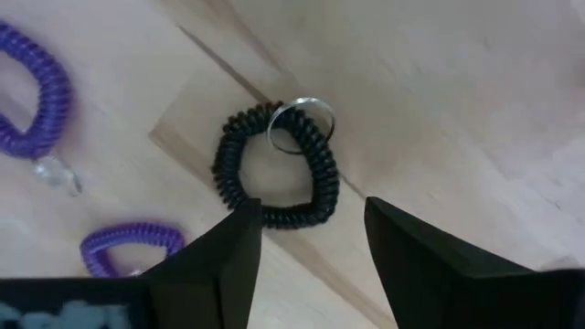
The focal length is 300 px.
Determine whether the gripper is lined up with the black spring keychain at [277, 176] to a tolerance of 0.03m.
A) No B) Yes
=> B
